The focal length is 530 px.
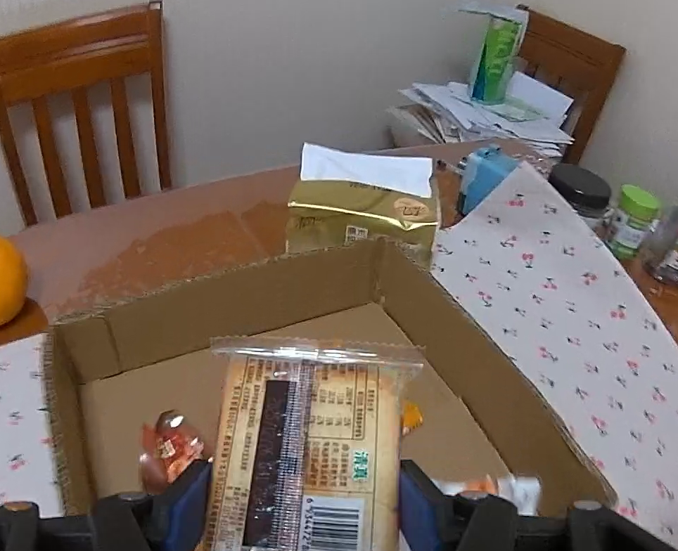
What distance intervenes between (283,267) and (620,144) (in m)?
1.223

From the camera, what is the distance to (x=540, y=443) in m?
0.276

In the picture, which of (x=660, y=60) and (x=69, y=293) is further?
(x=660, y=60)

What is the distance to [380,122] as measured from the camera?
145.9cm

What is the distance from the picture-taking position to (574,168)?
21.13 inches

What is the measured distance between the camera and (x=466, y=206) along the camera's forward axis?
0.564m

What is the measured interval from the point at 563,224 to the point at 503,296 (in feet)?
0.358

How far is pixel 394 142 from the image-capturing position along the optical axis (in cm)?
144.9

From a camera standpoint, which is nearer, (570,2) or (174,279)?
(174,279)

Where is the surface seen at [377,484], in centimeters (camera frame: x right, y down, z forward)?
(1.1, 5.7, 13.6)

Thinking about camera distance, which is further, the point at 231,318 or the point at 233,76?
the point at 233,76

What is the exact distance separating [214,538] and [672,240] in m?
0.568

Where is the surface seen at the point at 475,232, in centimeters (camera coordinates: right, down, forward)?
(14.5, -4.7, 54.4)

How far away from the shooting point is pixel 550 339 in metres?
0.431

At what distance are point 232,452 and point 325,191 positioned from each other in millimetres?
352

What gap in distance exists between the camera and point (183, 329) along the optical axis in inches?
13.92

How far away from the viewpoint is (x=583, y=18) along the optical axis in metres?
1.216
